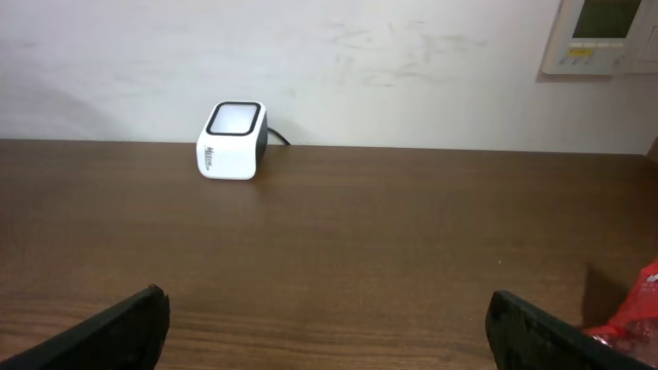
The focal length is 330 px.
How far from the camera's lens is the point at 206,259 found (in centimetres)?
35.8

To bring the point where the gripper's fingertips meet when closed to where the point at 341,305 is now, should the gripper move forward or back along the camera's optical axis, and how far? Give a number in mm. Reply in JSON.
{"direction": "forward", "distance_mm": 211}

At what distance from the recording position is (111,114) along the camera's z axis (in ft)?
2.059

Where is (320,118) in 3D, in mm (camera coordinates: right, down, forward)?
(-11, -121, 616)

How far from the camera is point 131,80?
0.595 meters

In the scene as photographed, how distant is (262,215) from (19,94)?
56.3 cm

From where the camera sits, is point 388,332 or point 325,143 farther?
point 325,143

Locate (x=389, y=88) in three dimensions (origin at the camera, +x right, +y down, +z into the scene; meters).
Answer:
(0.111, -0.167, 0.585)

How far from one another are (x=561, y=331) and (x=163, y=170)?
1.862 ft

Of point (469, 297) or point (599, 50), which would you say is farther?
point (599, 50)

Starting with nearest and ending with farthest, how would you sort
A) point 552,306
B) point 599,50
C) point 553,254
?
point 552,306 < point 553,254 < point 599,50

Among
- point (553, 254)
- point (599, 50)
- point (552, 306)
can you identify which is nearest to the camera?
point (552, 306)

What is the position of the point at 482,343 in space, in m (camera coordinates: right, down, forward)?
(0.129, 0.132, 0.273)

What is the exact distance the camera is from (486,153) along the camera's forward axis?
2.010 feet

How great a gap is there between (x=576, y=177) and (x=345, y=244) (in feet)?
1.374

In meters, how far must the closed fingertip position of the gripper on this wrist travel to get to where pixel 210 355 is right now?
0.216

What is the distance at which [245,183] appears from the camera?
50.4 cm

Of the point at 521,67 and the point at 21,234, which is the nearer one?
the point at 21,234

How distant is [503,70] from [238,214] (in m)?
0.493

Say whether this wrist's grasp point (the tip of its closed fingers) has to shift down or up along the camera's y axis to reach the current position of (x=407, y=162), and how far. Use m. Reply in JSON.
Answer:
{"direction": "up", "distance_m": 0.071}

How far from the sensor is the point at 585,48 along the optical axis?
540 mm

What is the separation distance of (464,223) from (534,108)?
32.1 cm

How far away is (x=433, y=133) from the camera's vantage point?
62.1 centimetres

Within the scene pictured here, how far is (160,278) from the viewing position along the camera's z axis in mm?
334

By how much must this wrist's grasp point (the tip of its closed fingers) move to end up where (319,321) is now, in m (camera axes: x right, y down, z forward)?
(-0.006, 0.085, 0.196)

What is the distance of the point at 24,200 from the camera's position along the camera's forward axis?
0.456 metres

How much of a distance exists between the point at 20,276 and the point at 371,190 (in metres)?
0.416
